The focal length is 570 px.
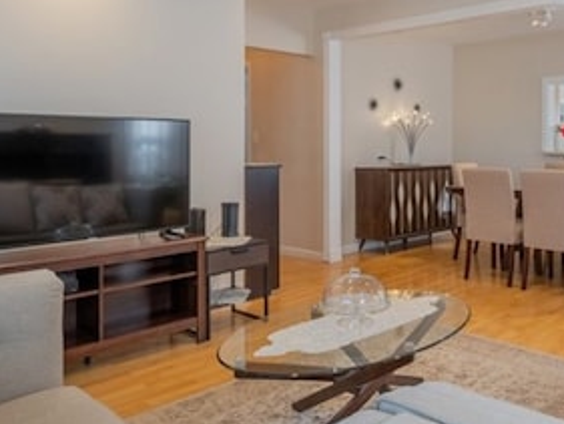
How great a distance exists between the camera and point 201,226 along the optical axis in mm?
3634

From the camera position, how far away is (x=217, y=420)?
99.3 inches

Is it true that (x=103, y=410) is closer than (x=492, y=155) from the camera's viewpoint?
Yes

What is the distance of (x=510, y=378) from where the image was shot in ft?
8.81

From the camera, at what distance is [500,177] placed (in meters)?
4.30

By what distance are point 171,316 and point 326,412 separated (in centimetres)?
131

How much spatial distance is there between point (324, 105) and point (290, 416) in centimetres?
339

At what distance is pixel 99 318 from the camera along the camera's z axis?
3.19m

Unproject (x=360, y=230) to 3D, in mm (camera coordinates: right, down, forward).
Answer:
(832, 175, 5909)

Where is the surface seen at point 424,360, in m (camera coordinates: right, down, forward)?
(0.75, 0.76, 2.98)

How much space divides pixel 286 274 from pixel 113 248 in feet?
7.04

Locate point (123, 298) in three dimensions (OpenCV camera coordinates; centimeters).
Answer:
(-87, 48, 357)

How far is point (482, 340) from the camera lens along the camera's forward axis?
126 inches

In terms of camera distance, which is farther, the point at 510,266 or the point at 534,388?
the point at 510,266

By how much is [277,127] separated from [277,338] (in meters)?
4.02

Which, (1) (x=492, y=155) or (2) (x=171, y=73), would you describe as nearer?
(2) (x=171, y=73)

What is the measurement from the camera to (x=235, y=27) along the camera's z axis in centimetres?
409

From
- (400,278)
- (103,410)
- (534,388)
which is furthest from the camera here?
(400,278)

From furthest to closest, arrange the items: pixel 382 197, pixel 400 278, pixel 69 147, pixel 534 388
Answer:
pixel 382 197
pixel 400 278
pixel 69 147
pixel 534 388

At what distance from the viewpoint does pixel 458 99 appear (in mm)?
6972

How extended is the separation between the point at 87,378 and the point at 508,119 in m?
5.28

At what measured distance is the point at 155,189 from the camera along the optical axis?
3.47m

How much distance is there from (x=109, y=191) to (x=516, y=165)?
486cm
